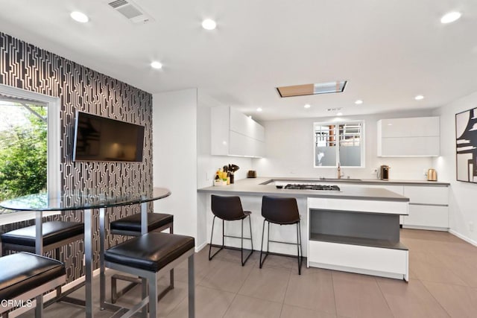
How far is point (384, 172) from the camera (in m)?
5.062
